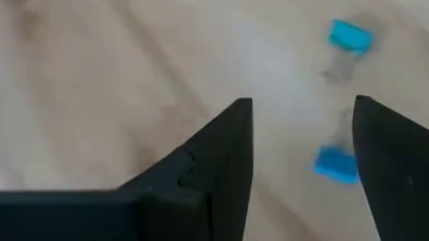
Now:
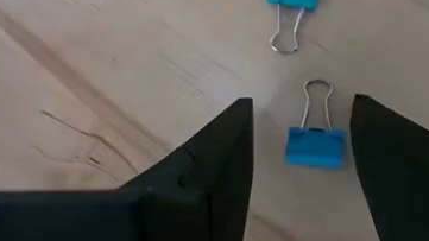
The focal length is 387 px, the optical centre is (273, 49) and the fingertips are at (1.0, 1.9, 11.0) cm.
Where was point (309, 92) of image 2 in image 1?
[344, 120]
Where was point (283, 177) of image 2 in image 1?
[311, 183]
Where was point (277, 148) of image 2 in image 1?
[307, 159]
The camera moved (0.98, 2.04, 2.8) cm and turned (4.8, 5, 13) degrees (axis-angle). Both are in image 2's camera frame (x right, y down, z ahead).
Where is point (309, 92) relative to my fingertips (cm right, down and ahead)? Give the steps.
Same point in image 1: (344, 120)
Lens distortion: small
With the camera's turn undone = (344, 120) rotated by (-4.8, -5, -13) degrees = (329, 138)
Shift in y = 138 - 92 = 46 px
Pixels from centre = 138 - 49 = 89 px
Depth = (focal length × move down - pixels from centre × move ahead) / shift = (387 × 2.04 - 89 × 2.8) / 46 = (789.48 - 249.2) / 46 = 540.28 / 46 = 11.7 cm
Right of the camera = (x - centre x) × depth / focal length = (309 - 273) × 11.7 / 387 = 1.1 cm
Down from the camera = (y - centre y) × depth / focal length = (92 - 49) × 11.7 / 387 = 1.3 cm
Offset = (right, down, depth) - fingertips = (1.1, 1.3, 11.7) - (1.0, 1.9, 11.0) = (0.1, -0.6, 0.7) cm
Is that point where the fingertips would close? maybe
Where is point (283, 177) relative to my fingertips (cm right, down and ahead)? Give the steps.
Same point in image 1: (311, 183)
Lens distortion: small
With the camera's turn undone = (311, 183) rotated by (-4.8, -5, -13) degrees = (312, 210)
Shift in y = 210 - 177 = 33 px
Pixels from centre = 210 - 49 = 161 px
Depth = (focal length × move down - pixels from centre × move ahead) / shift = (387 × 2.04 - 161 × 2.8) / 33 = (789.48 - 450.8) / 33 = 338.68 / 33 = 10.3 cm
Right of the camera = (x - centre x) × depth / focal length = (283 - 273) × 10.3 / 387 = 0.3 cm
Down from the camera = (y - centre y) × depth / focal length = (177 - 49) × 10.3 / 387 = 3.4 cm
Offset = (right, down, depth) - fingertips = (0.3, 3.4, 10.3) - (1.0, 1.9, 11.0) = (-0.7, 1.5, -0.7) cm
Is that point where the fingertips would close? maybe
